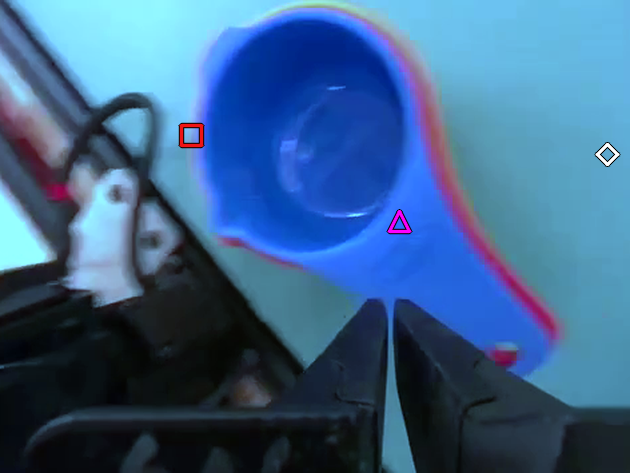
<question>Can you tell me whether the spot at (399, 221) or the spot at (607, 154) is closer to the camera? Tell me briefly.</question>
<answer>The spot at (399, 221), it seems.</answer>
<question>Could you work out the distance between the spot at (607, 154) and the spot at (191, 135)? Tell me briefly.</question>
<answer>Around 17.6 cm, point to point.</answer>
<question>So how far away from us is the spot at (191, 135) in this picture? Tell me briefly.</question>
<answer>I'd estimate 21.1 cm.</answer>
